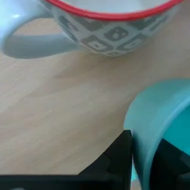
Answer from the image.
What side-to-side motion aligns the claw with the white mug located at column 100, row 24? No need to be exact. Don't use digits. Seventeen millimetres left.
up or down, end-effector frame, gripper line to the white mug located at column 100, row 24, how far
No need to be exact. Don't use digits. Fifty-nine millimetres up.
